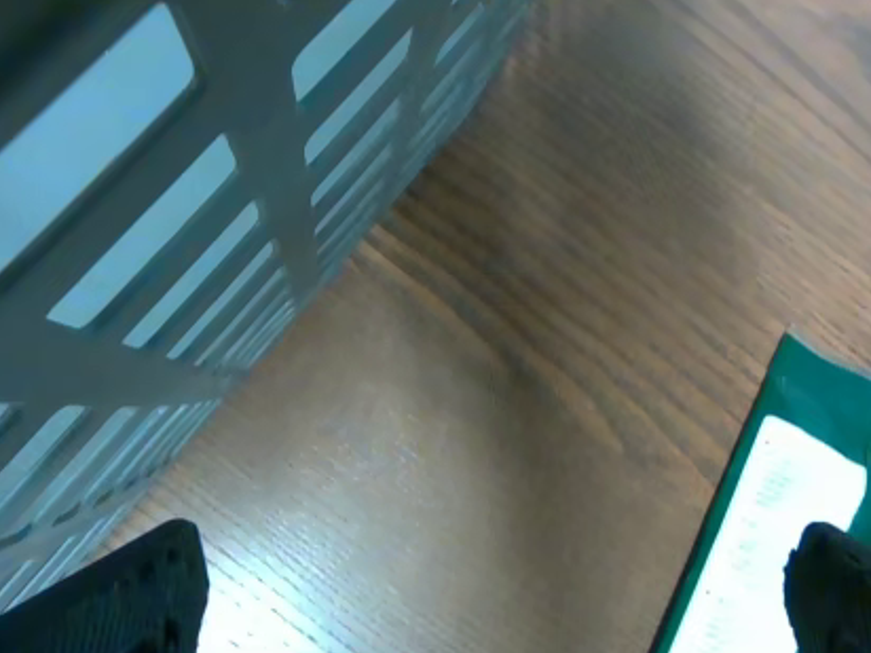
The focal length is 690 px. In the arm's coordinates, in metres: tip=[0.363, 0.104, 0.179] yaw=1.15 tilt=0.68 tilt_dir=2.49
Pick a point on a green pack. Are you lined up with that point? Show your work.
Green pack: at (850, 461)
Going straight down, the gripper lands at: (399, 494)
Error right in the picture: about 0.197 m
Error up in the picture: about 0.015 m
Picture right, in the arm's axes = (cos(yaw), sin(yaw)) = (cos(1.15), sin(1.15)) = (0.408, 0.913)
Picture up, in the arm's axes = (-sin(yaw), cos(yaw)) = (-0.913, 0.408)
Move = error right * picture right + error up * picture up = 0.197 * (0.408, 0.913) + 0.015 * (-0.913, 0.408) = (0.067, 0.186) m
Goal = tip + move = (0.363, 0.104) + (0.067, 0.186) = (0.430, 0.290) m
Distance to move = sqrt(0.067^2 + 0.186^2) = 0.198 m
Lined up (within 0.02 m)? 0.198 >= 0.02, so no
